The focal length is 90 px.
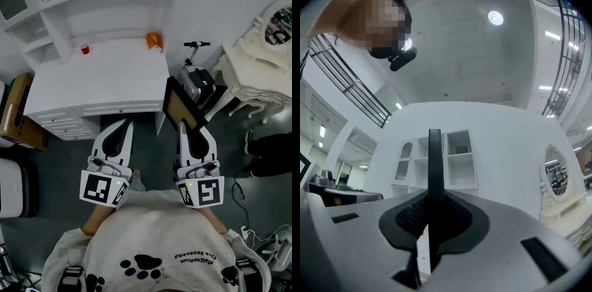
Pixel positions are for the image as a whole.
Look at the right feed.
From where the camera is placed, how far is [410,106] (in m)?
2.44

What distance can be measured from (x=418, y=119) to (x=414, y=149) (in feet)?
3.51

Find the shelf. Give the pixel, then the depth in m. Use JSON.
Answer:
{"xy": [452, 160], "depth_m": 0.992}

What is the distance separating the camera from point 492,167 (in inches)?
37.95

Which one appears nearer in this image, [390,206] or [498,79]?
[390,206]

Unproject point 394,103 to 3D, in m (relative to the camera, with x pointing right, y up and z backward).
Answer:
(-2.318, 1.943, -3.305)

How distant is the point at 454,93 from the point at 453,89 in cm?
18.6

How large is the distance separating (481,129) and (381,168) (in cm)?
194.5

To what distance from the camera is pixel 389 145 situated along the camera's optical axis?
1710 mm

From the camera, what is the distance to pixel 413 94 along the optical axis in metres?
3.30

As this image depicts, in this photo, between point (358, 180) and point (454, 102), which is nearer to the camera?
point (454, 102)

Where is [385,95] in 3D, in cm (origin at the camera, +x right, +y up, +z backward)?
(-248.9, 214.2, -283.6)

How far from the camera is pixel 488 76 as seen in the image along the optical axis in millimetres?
2839

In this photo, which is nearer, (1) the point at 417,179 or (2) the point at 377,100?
(1) the point at 417,179

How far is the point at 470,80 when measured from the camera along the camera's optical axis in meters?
3.03

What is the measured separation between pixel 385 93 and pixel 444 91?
8.357 ft

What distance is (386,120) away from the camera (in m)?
2.45

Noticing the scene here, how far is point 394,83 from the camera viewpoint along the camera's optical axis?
2.75 m
